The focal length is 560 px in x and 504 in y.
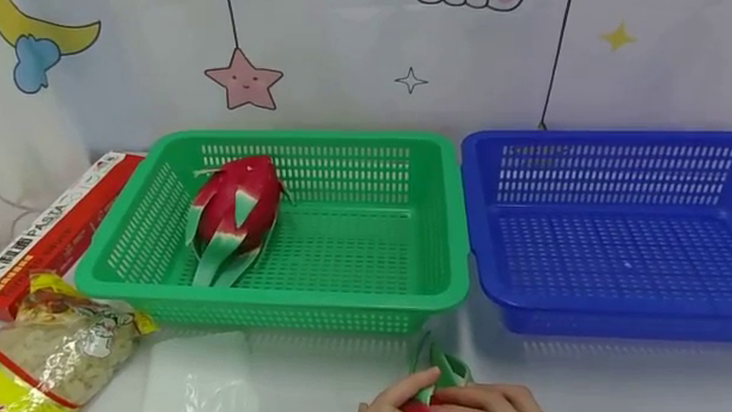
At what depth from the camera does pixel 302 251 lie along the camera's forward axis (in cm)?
63.9

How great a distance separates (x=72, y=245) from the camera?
62.4 centimetres

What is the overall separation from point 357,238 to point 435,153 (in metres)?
0.143

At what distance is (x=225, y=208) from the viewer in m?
0.582

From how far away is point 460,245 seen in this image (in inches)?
20.04

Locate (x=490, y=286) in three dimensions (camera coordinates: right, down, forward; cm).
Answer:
(10.3, 7.4, 48.1)

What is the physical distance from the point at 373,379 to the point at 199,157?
13.71 inches

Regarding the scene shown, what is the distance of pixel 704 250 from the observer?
63.5cm

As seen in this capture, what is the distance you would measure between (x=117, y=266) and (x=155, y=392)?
13.4 cm

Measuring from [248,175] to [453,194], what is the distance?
0.722 feet

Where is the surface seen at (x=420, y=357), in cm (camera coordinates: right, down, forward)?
(4.8, 15.0, 51.7)

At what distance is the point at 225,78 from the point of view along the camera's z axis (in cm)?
70.2

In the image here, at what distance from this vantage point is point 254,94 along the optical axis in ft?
2.334

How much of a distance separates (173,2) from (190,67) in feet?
0.311

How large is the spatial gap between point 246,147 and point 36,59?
0.946 feet

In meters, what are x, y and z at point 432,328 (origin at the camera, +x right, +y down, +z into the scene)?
(0.065, 0.133, 0.565)

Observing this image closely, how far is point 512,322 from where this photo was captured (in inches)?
22.33

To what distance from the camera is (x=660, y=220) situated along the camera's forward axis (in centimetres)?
66.6
